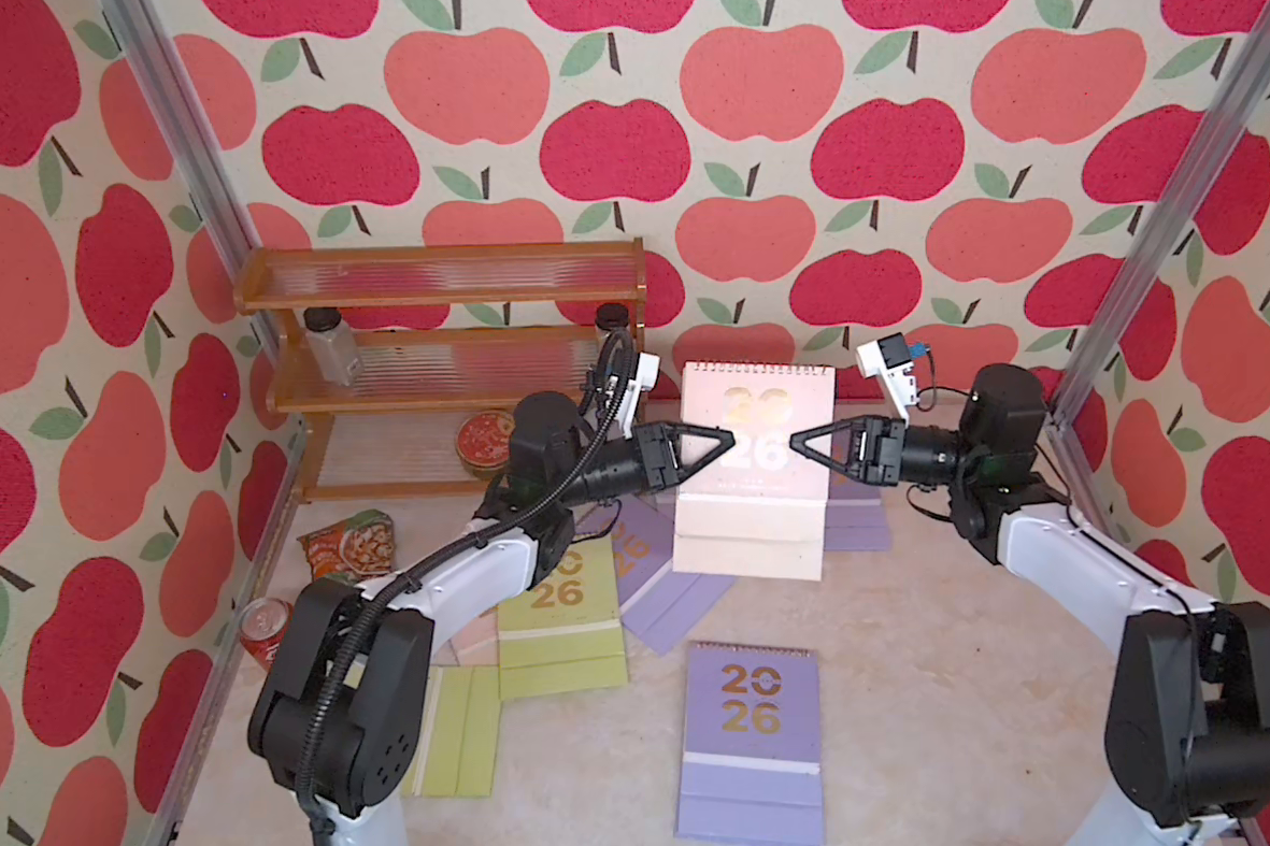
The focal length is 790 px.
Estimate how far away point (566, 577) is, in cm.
100.6
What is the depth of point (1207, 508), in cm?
95.6
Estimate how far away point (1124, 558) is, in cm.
58.0
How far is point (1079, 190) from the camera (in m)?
1.01
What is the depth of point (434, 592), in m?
0.56
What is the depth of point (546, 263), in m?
1.09
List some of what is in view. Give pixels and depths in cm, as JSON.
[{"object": "glass jar", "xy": [332, 339], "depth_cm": 98.4}]
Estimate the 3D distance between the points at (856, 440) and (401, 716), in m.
0.49
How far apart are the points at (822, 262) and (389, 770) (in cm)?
86.3
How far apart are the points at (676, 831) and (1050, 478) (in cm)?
74.4
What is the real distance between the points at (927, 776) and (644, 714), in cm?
32.0
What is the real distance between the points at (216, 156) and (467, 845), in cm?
85.3
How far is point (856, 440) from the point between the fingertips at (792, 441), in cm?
6.4
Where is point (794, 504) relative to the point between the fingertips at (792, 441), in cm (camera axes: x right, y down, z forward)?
0.2, 6.4, -0.3
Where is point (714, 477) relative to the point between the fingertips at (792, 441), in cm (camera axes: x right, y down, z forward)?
-7.9, 3.7, -0.5
